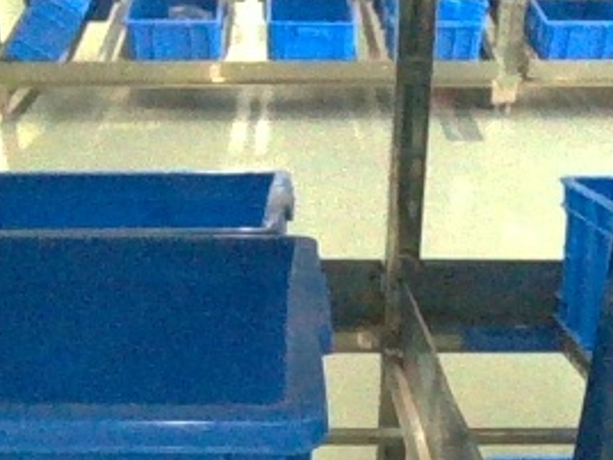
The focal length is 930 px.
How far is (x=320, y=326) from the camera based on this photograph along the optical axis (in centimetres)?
48.7

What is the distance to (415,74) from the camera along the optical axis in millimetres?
982

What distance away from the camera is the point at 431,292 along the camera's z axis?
1.093 meters

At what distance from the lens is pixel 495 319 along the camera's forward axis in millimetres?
1096

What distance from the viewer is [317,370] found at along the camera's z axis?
0.416m

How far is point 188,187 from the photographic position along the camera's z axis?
3.278 ft

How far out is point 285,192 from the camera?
957 millimetres

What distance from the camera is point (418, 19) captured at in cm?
97.3
